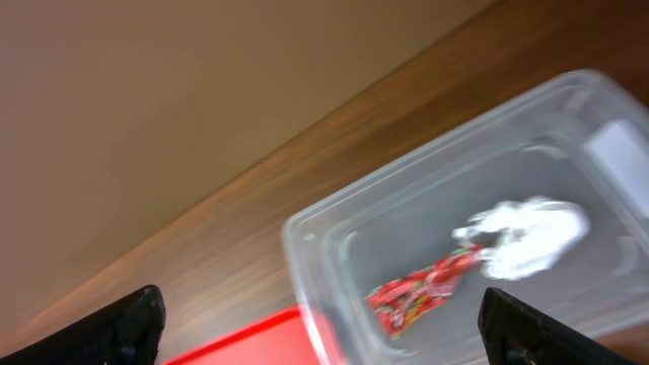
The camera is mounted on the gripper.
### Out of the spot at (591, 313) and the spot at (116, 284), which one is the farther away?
the spot at (116, 284)

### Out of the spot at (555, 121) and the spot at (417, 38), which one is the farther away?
the spot at (417, 38)

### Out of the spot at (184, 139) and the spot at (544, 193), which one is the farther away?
the spot at (184, 139)

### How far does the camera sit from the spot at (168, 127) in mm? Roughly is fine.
approximately 380mm

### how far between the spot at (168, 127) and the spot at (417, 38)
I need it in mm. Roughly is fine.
approximately 331mm

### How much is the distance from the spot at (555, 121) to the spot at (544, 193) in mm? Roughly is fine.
approximately 77mm

